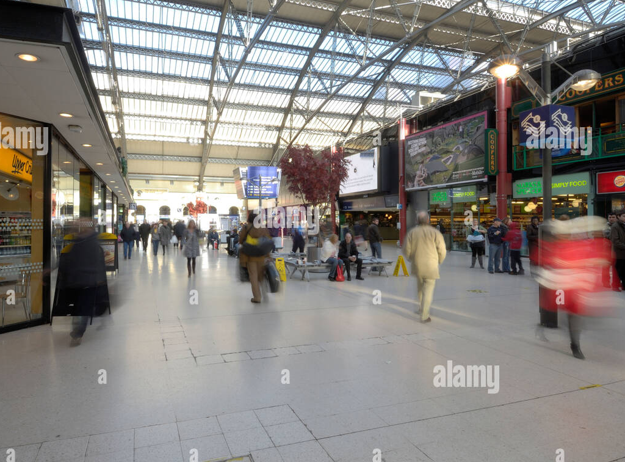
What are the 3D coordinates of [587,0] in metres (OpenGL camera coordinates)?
(12.69, 10.65, -21.05)

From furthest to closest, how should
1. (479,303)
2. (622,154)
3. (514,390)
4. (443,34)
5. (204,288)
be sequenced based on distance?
(443,34) > (622,154) > (204,288) > (479,303) > (514,390)

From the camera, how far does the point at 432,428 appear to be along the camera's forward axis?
10.9ft

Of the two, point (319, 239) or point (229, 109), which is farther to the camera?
point (229, 109)

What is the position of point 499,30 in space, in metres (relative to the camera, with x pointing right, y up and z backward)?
(10.01, 10.73, -24.08)

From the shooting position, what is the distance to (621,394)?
4.05 meters

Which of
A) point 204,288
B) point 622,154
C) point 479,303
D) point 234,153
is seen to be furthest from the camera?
point 234,153

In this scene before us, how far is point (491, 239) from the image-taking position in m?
13.7

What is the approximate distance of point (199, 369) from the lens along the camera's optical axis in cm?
459

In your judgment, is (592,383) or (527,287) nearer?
(592,383)

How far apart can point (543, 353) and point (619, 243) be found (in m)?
6.34

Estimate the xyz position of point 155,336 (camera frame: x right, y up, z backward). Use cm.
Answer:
(-226, -151, -594)

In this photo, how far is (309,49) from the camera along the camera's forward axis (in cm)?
3095

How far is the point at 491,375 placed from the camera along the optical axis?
4529 millimetres

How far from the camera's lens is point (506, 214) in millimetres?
19367

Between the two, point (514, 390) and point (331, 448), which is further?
point (514, 390)

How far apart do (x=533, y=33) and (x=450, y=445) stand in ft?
108

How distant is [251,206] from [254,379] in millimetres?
42618

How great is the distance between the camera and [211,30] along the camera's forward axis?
2793 centimetres

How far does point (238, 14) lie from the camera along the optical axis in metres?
25.0

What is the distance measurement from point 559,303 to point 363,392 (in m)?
2.83

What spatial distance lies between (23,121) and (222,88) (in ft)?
95.8

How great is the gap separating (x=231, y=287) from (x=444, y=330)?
5.79 m
